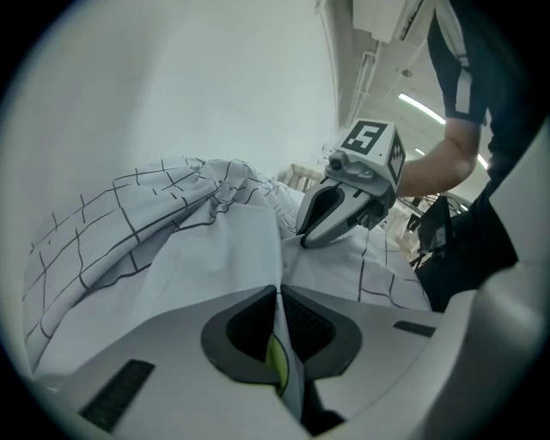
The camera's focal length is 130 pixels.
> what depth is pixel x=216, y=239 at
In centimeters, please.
14.5 cm
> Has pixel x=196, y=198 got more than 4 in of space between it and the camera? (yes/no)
yes
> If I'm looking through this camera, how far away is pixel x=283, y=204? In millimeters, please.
292 mm
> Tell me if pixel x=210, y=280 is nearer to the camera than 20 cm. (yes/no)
yes
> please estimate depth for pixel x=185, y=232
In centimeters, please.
14.1 cm
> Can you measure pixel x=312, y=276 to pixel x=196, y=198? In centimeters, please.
19.7 cm
